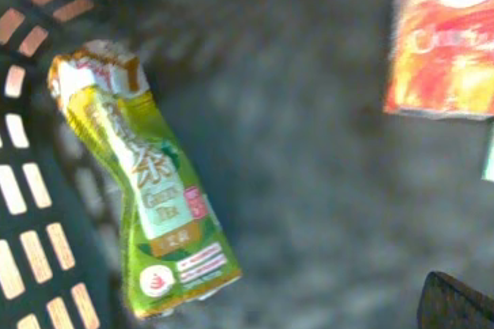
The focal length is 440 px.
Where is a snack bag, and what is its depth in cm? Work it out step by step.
Position in the image: (179, 257)
Opposite edges: (76, 52), (190, 299)
Apparent size = sqrt((190 - 76)^2 + (299 - 52)^2) = 272 px
True size: about 12.6 cm
Distance from the camera = focal length * true size / apparent size = 440 * 12.6 / 272 = 20.4 cm
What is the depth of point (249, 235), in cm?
24.7
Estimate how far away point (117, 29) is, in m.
0.260
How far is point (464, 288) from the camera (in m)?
0.082
